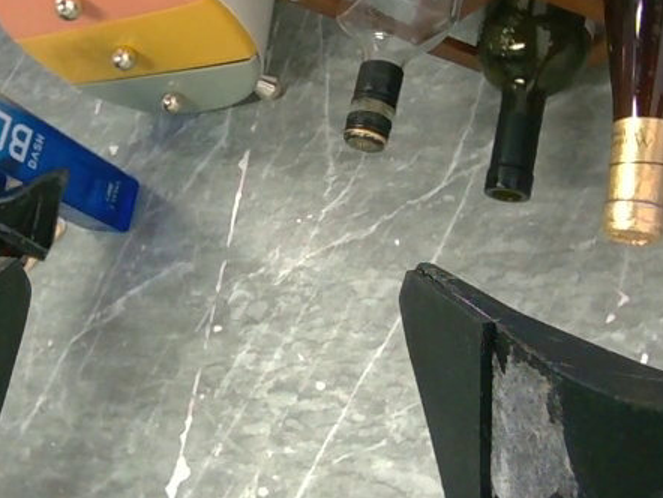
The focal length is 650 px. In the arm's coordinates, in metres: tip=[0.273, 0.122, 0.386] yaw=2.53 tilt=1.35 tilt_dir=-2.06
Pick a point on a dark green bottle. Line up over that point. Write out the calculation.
Dark green bottle: pixel (521, 65)
Where the gripper would land: (495, 431)
Error right in the image ~ 0.069 m
Error up in the image ~ 0.221 m
Image right, in the arm's axes = (cos(yaw), sin(yaw)) = (cos(2.53), sin(2.53)) = (-0.819, 0.574)
Image up, in the arm's axes = (-sin(yaw), cos(yaw)) = (-0.574, -0.819)
Move = error right * image right + error up * image up = 0.069 * (-0.819, 0.574) + 0.221 * (-0.574, -0.819) = (-0.183, -0.141) m
Goal = tip + move = (0.273, 0.122) + (-0.183, -0.141) = (0.090, -0.019) m
Distance to move = sqrt((-0.183)**2 + (-0.141)**2) = 0.231 m
Lined up already (within 0.02 m)? 0.231 >= 0.02, so no
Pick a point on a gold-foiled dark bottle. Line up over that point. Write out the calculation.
Gold-foiled dark bottle: pixel (647, 65)
Where the gripper would land: (495, 431)
Error right in the image ~ 0.128 m
Error up in the image ~ 0.162 m
Image right, in the arm's axes = (cos(yaw), sin(yaw)) = (cos(2.53), sin(2.53)) = (-0.819, 0.574)
Image up, in the arm's axes = (-sin(yaw), cos(yaw)) = (-0.574, -0.819)
Move = error right * image right + error up * image up = 0.128 * (-0.819, 0.574) + 0.162 * (-0.574, -0.819) = (-0.198, -0.059) m
Goal = tip + move = (0.273, 0.122) + (-0.198, -0.059) = (0.075, 0.063) m
Distance to move = sqrt((-0.198)**2 + (-0.059)**2) = 0.207 m
Lined up already (within 0.02 m)? 0.207 >= 0.02, so no
